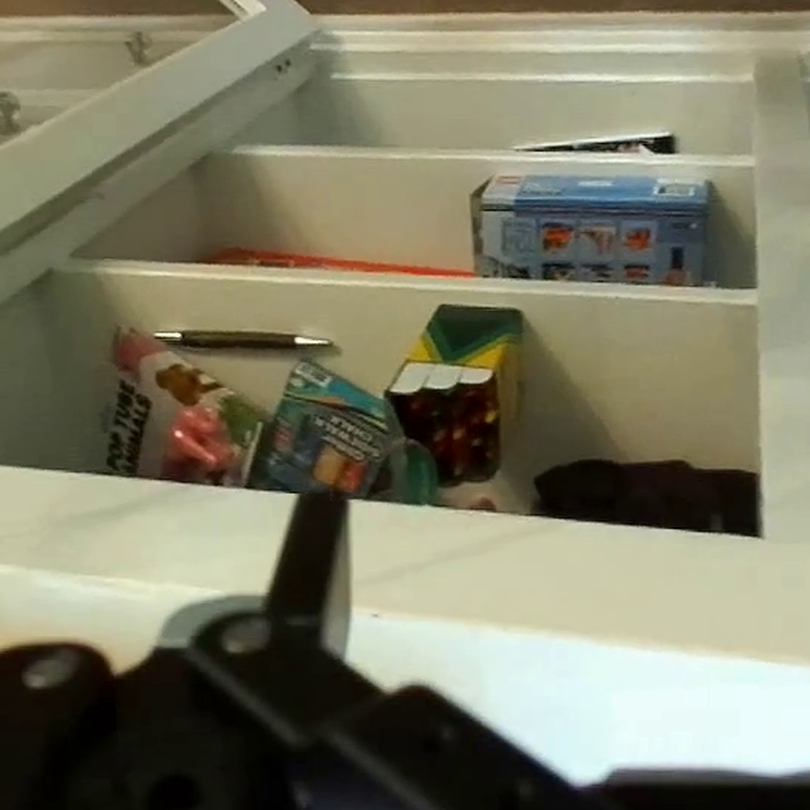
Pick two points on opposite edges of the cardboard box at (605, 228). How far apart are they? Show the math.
Real size ≈ 19.7 cm
Opposite edges: (475, 224), (707, 232)
Size in pixels = √((707 − 475)² + (232 − 224)²) = 232 px
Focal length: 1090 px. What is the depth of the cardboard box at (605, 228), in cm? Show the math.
Depth = focal length × real size / size in pixels = 1090 × 19.7 / 232 = 92.6 cm
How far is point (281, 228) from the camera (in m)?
1.05
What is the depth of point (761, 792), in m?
0.10
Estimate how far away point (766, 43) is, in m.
1.21
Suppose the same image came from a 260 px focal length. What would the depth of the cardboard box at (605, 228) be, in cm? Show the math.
Depth = focal length × real size / size in pixels = 260 × 19.7 / 232 = 22.1 cm
